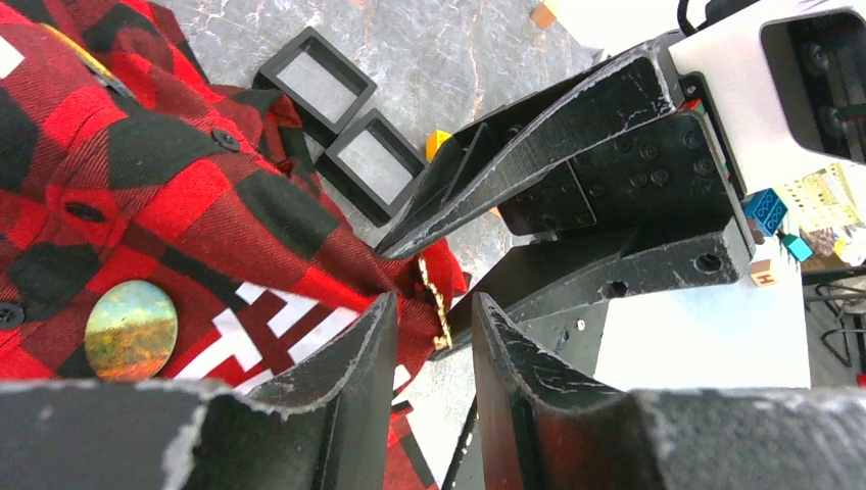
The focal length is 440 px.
| fingers to the garment at (160, 189) forward along the gripper's axis | 3 cm |
| L/R of the garment at (160, 189) w.r.t. gripper | left |
